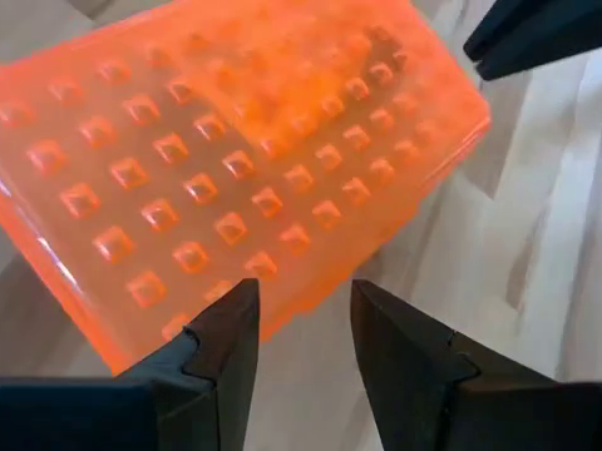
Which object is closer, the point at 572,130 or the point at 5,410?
the point at 5,410

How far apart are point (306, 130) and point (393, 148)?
0.042m

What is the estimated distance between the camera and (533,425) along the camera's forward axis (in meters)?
0.046

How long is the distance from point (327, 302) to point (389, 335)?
144 millimetres

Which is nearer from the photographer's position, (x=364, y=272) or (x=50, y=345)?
(x=50, y=345)

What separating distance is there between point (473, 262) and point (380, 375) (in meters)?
0.215

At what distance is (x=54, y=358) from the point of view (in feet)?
0.535

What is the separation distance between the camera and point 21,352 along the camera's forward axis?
15.9 cm

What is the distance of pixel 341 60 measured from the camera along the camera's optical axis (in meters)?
0.182

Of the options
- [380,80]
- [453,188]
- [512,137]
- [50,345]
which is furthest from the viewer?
[512,137]

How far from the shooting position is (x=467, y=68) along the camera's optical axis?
32.6 cm

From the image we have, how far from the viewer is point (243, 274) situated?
143mm

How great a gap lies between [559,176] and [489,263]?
12.0cm

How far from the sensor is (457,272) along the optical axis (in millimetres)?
269

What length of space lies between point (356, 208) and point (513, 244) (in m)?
0.183

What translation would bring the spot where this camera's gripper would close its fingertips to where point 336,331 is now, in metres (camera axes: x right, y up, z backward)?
(0.016, -0.037, -0.112)

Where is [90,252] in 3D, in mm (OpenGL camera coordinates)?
(-67, -9, -125)

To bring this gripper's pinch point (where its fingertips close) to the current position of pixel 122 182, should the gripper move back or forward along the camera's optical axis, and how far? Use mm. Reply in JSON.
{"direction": "forward", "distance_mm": 23}

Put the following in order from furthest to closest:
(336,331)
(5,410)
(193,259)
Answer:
(336,331) → (193,259) → (5,410)

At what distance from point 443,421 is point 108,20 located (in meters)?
0.235

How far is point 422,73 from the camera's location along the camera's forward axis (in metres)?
0.199

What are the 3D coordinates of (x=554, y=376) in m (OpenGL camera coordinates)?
(0.172, -0.103, -0.284)

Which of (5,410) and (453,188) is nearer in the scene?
(5,410)

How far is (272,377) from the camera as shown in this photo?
201 millimetres

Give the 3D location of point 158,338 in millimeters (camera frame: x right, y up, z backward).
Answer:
(-46, -36, -127)

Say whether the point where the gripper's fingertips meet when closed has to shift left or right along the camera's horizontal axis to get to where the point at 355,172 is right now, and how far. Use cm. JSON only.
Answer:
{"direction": "right", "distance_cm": 2.0}

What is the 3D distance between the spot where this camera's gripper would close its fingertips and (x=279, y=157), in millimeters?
69
